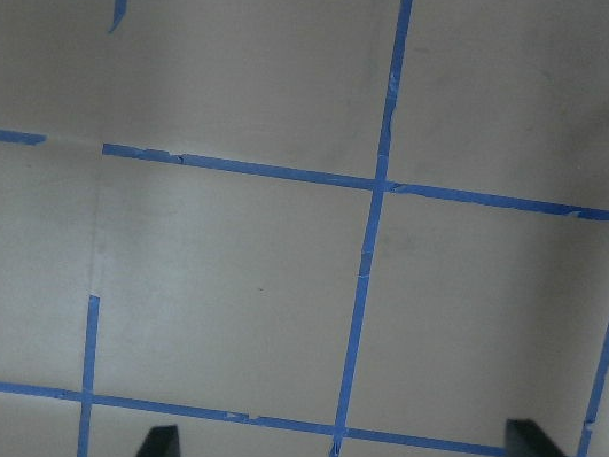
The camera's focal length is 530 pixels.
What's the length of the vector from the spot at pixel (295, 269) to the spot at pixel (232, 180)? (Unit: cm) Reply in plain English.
The real-world distance between the spot at pixel (295, 269) and the spot at pixel (232, 180) is approximately 10cm.
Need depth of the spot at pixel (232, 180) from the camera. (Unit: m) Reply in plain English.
Relative to the camera, the spot at pixel (232, 180) sits at a depth of 0.48m.
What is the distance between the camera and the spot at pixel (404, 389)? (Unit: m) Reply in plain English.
The spot at pixel (404, 389) sits 0.51m from the camera.
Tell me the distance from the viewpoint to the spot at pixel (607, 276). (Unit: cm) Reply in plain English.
The spot at pixel (607, 276) is at a depth of 49cm.
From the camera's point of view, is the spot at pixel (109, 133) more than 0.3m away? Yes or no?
yes
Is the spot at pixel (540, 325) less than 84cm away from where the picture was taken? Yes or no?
yes
